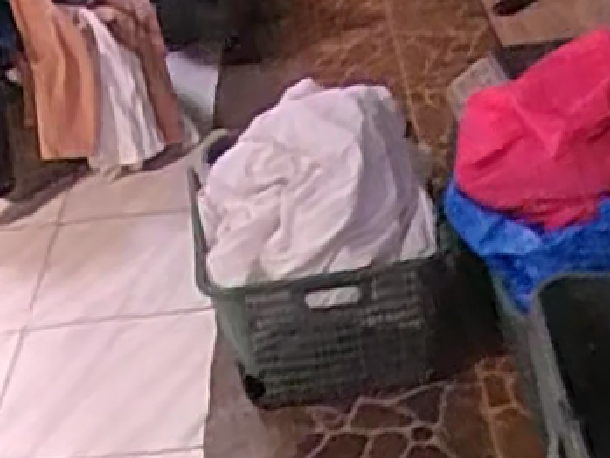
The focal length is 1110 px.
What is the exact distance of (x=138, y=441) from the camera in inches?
79.59

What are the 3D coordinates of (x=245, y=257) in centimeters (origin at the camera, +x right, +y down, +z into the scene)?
(-9.7, 4.7, 184.6)

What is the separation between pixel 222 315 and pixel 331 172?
29.5 cm

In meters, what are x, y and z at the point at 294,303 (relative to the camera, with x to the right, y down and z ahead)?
(-0.016, 0.120, 1.817)

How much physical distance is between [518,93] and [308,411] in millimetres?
722

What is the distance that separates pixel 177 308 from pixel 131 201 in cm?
43.5

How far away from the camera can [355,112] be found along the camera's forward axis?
1.86 meters

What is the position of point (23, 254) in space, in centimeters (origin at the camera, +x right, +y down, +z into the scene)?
(-66.9, 5.8, 273.2)

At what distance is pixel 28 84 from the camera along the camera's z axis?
280.6 cm

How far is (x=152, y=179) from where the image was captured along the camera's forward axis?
2678mm

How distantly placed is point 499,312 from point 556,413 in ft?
1.77

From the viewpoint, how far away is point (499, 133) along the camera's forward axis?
60.92 inches

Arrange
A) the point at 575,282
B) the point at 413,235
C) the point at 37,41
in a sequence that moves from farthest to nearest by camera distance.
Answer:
the point at 37,41
the point at 413,235
the point at 575,282

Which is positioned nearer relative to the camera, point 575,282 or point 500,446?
point 575,282

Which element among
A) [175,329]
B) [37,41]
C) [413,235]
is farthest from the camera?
[37,41]

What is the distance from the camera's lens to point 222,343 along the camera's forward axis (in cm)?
191.6

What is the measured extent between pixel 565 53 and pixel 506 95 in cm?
15.3

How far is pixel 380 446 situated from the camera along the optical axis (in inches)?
74.50

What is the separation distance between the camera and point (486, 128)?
60.99 inches

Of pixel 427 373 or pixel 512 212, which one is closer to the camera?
pixel 512 212

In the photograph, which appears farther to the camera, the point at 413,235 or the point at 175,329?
the point at 175,329

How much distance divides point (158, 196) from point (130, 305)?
0.40 m

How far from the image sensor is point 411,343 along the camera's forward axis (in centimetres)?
189.4
